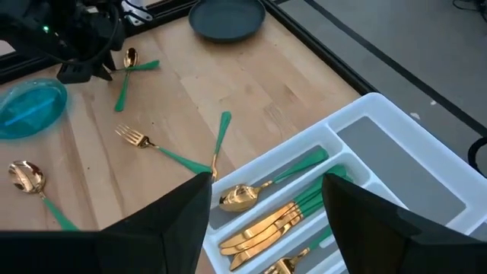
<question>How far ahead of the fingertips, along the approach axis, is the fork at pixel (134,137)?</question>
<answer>~342 mm</answer>
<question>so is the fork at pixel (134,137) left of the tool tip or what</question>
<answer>yes</answer>
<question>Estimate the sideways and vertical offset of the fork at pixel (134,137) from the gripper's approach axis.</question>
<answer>221 mm left; 108 mm down</answer>
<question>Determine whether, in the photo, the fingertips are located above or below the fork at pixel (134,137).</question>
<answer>below</answer>
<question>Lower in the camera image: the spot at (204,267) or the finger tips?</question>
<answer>the spot at (204,267)</answer>
